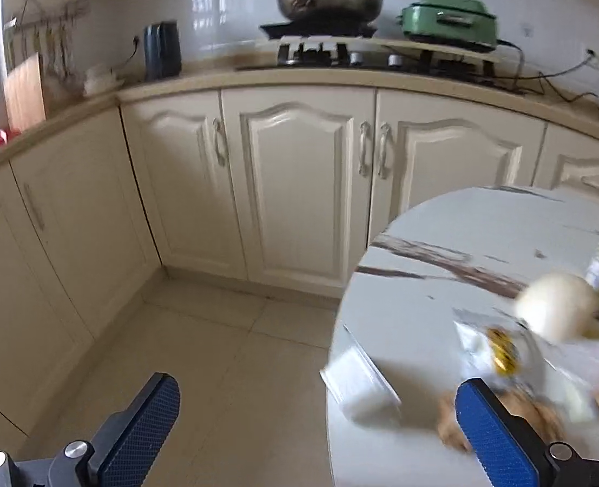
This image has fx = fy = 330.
* **more distant of the surface at (293, 56) / the surface at (498, 344):** The surface at (293, 56)
* **z offset the surface at (142, 292) from the surface at (536, 123):** 628 millimeters
* **distance the surface at (536, 123) to the surface at (324, 234):** 627 millimeters
* **the surface at (74, 125) observed depth:** 810 millimeters
* **the surface at (324, 234) distance from viewpoint:** 963 millimeters
